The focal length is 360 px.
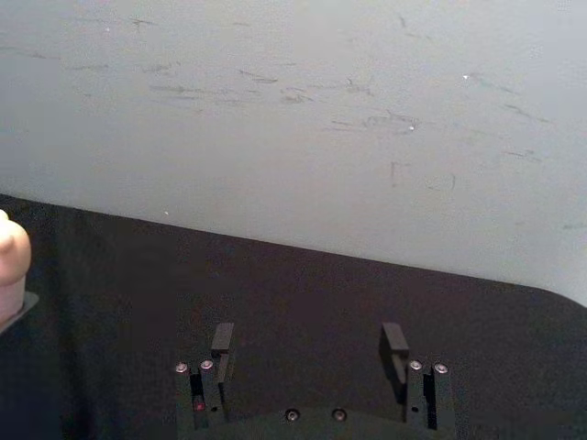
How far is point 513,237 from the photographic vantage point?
389mm

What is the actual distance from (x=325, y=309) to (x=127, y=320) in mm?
170

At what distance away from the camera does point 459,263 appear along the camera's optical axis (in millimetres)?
412

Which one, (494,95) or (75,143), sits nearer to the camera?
(494,95)

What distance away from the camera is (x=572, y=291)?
409 millimetres

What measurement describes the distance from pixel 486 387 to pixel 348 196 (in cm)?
21.4

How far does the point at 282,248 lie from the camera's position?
415 mm

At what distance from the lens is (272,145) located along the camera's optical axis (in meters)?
0.382

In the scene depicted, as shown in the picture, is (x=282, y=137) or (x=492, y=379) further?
(x=282, y=137)

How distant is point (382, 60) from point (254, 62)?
0.397ft

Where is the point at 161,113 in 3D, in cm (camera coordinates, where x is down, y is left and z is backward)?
(-11.5, 13.9, -38.5)

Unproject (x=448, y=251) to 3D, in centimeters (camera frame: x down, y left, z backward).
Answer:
(3.5, -17.7, -40.7)

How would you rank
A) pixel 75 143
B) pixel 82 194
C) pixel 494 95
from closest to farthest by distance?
pixel 494 95, pixel 75 143, pixel 82 194

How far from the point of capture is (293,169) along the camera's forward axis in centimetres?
39.0

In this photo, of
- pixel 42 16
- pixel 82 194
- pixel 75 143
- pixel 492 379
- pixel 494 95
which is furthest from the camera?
pixel 82 194

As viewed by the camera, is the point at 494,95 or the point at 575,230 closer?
the point at 494,95

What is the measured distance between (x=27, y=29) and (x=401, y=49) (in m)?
0.375

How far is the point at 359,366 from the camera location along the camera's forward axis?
27.9 cm

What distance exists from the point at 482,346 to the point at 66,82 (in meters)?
0.489

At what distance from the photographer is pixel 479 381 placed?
27.7cm

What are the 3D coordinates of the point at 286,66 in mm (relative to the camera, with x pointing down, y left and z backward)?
(-147, 5, -344)

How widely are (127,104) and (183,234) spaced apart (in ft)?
0.504

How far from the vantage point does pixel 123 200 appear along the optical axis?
0.442 meters
